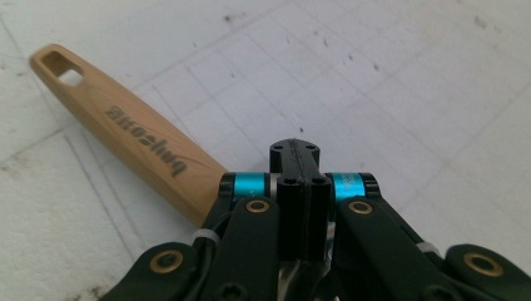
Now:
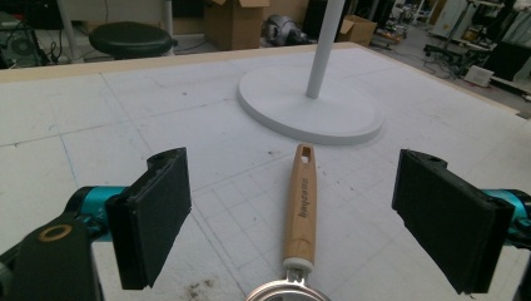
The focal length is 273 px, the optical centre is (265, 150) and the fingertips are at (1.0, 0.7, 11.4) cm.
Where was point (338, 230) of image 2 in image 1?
[345, 153]
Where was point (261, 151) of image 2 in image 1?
[211, 18]
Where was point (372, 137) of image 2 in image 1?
out of view
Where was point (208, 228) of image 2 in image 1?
[106, 184]
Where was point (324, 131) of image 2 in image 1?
out of view
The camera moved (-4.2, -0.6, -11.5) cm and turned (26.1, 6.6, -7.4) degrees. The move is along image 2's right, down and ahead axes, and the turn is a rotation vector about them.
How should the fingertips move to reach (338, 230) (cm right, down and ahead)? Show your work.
Same point in image 1: (345, 153)
Lens distortion: small
Without the rotation = (345, 153) rotated by (-26.1, -6.6, 7.4) degrees = (309, 295)
Shift in y = 295 - 230 = 65 px
Pixels from centre = 295 - 150 = 145 px
Depth = (focal length * move down - pixels from centre * move ahead) / shift = (273 * (-0.6) - 145 * (-11.5)) / 65 = (-163.8 - (-1667.5)) / 65 = 1503.7 / 65 = 23.1 cm
Right of the camera = (x - centre x) * depth / focal length = (338 - 265) * 23.1 / 273 = 6.2 cm
Down from the camera = (y - centre y) * depth / focal length = (230 - 150) * 23.1 / 273 = 6.8 cm
Offset = (right, down, depth) - fingertips = (6.2, 6.8, 23.1) - (1.0, 0.7, 11.4) = (5.2, 6.1, 11.7) cm
Between the fingers? no
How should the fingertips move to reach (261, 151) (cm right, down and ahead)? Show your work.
Same point in image 1: (211, 18)
Lens distortion: small
Without the rotation = (211, 18) rotated by (-26.1, -6.6, 7.4) degrees = (193, 143)
Shift in x = 193 - 261 = -68 px
Pixels from centre = 193 - 265 = -72 px
Depth = (focal length * move right - pixels from centre * move ahead) / shift = (273 * (-4.2) - (-72) * (-11.5)) / (-68) = (-1146.6 - 828) / (-68) = -1974.6 / (-68) = 29.0 cm
Right of the camera = (x - centre x) * depth / focal length = (261 - 265) * 29.0 / 273 = -0.4 cm
Down from the camera = (y - centre y) * depth / focal length = (151 - 150) * 29.0 / 273 = 0.1 cm
Offset = (right, down, depth) - fingertips = (-0.4, 0.1, 29.0) - (1.0, 0.7, 11.4) = (-1.4, -0.6, 17.6) cm
Between the fingers? no
